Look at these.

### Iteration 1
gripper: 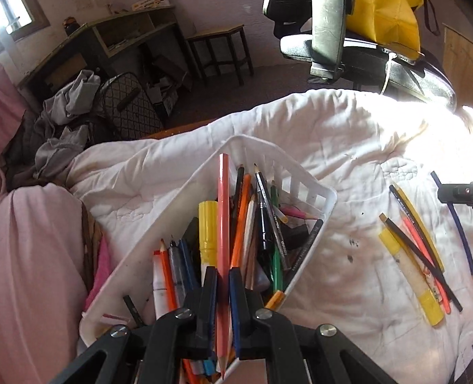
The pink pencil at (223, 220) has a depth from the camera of 12.4 cm.

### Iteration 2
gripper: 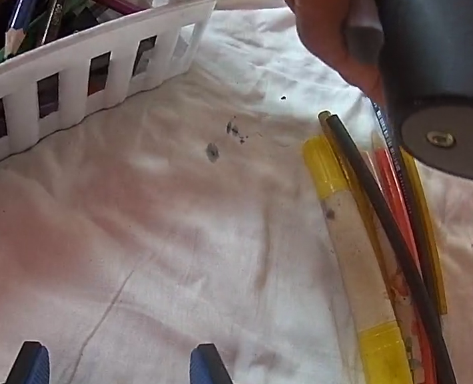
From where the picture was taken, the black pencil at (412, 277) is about 17.7 cm away.
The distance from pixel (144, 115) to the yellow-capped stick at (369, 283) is 12.8 cm.
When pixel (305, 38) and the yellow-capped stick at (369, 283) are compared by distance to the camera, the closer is pixel (305, 38).
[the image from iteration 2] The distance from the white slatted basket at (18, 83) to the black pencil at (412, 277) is 18.3 cm.
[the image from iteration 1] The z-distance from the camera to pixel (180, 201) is 19.0 cm.
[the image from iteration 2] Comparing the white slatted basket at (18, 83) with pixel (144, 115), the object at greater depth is pixel (144, 115).
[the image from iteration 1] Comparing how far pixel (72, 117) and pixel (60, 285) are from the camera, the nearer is pixel (60, 285).
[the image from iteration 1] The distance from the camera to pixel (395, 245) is 18.3 cm.
